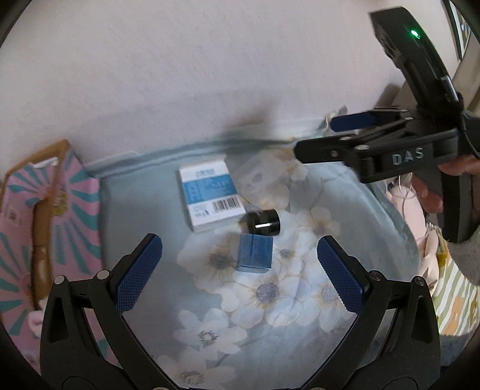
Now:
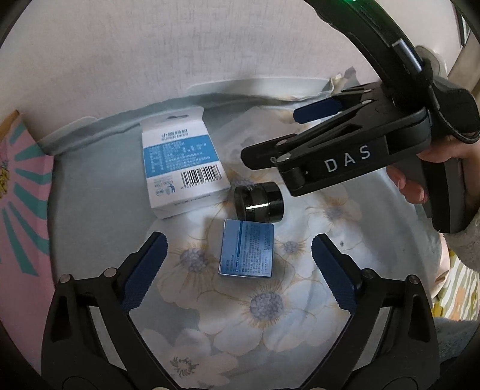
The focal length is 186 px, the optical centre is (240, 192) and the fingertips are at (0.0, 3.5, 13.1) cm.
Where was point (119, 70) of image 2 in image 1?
[158, 116]
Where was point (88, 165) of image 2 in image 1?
[132, 189]
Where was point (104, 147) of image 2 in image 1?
[145, 175]
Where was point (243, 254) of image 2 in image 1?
[253, 256]
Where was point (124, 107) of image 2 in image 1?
[161, 145]
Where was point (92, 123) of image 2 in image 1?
[135, 157]
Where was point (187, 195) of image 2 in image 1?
[217, 217]
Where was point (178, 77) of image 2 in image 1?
[205, 125]
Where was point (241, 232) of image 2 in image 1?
[252, 242]
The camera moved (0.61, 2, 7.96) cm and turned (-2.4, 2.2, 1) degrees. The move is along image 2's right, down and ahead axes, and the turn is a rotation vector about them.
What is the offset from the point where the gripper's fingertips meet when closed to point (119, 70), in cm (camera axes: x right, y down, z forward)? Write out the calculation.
Match in image 1: (158, 116)
Lens distortion: too large to triangulate
Depth ≈ 12.6 cm
Right of the camera ≈ -12.2 cm
Down from the camera ≈ -12.2 cm
Offset = (right, down, depth) - fingertips = (-12.2, -12.2, 12.6) - (0.0, 3.5, 13.1) = (-12.2, -15.7, -0.5) cm
If I closed now, would that point be between the fingertips? no
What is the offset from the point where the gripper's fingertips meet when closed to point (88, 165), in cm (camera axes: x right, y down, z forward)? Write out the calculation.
Match in image 1: (132, 189)
Lens distortion: too large to triangulate
Depth ≈ 18.5 cm
Right of the camera ≈ -20.2 cm
Down from the camera ≈ -3.6 cm
Offset = (right, down, depth) - fingertips = (-20.2, -3.6, 18.5) - (0.0, 3.5, 13.1) = (-20.2, -7.1, 5.4) cm
If I closed now, would that point be between the fingertips? no
